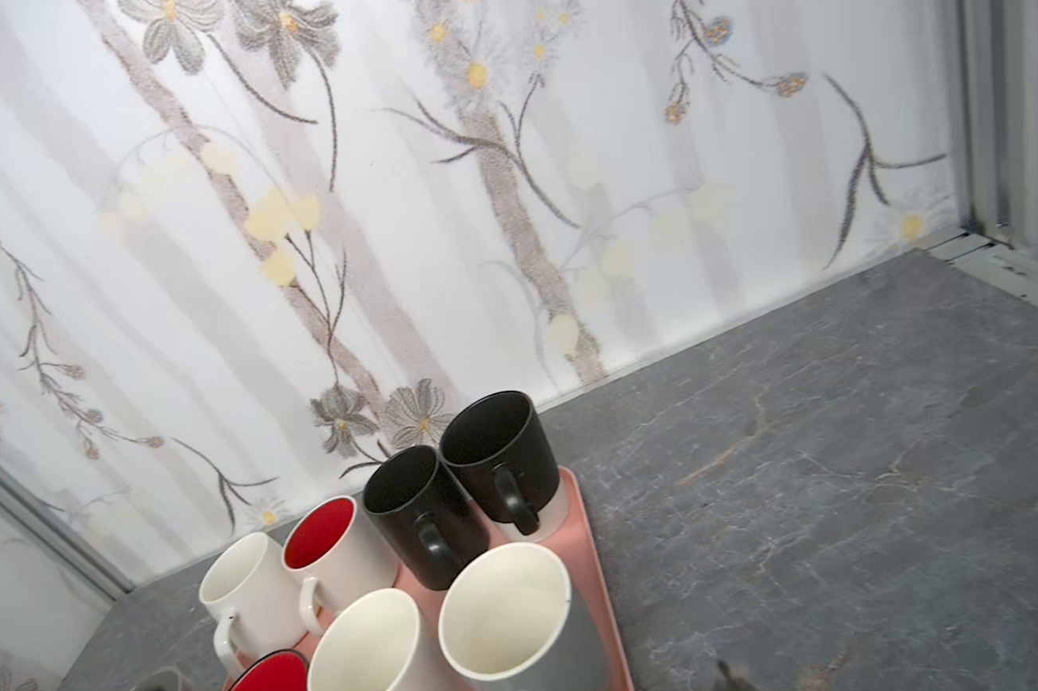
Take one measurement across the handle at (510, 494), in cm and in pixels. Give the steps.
Real size ≈ 5.2 cm
Opposite edges: (495, 468), (533, 532)
Size in pixels = √((533 - 495)² + (532 - 468)²) = 74 px
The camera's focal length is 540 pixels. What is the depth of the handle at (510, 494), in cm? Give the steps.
Distance = focal length · real size / size in pixels = 540 · 5.2 / 74 = 37.9 cm
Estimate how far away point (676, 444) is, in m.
0.468
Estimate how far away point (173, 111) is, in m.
0.543
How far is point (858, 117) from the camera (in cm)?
49.6
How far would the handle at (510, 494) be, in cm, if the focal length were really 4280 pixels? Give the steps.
Distance = focal length · real size / size in pixels = 4280 · 5.2 / 74 = 300.8 cm
